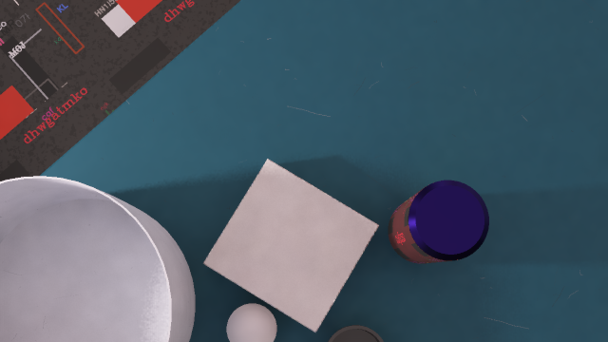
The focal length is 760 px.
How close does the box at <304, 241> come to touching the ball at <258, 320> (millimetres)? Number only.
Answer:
4
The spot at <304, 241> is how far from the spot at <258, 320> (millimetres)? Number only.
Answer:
69
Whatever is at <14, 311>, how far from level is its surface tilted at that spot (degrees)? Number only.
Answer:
0
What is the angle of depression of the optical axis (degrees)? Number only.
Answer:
82
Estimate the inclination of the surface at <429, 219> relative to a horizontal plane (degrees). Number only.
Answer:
0
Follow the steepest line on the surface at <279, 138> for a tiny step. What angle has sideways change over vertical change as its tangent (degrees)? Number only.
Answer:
90
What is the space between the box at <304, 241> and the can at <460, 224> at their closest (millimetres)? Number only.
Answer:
10
